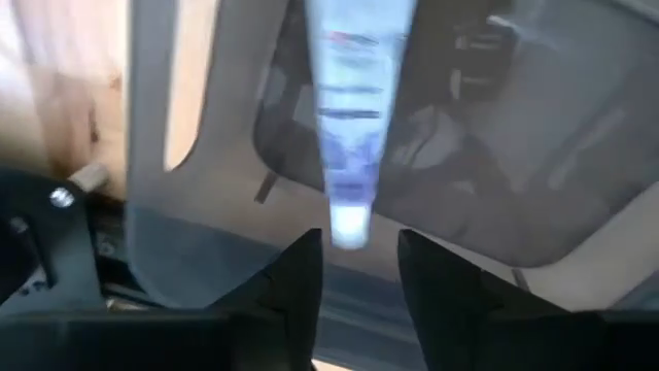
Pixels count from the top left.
what's the real distance the spot at pixel (210, 66) to the spot at pixel (604, 39)
Answer: Roughly 15.5 cm.
how far away is the spot at pixel (32, 245) from the camera in this shot
Answer: Roughly 18.1 cm.
How far away from the viewer does the spot at pixel (431, 207) sit?
Answer: Roughly 17.4 cm.
Distance of the spot at pixel (604, 39) from the lens?
Answer: Roughly 12.2 cm.
Which is closer to the camera if you compare the spot at pixel (210, 66) and the spot at pixel (276, 244)?
Answer: The spot at pixel (210, 66).
camera to the spot at pixel (291, 83) distance pls
Answer: Roughly 14.4 cm.
Report the depth value at the spot at pixel (120, 228).
Answer: Roughly 18.4 cm.
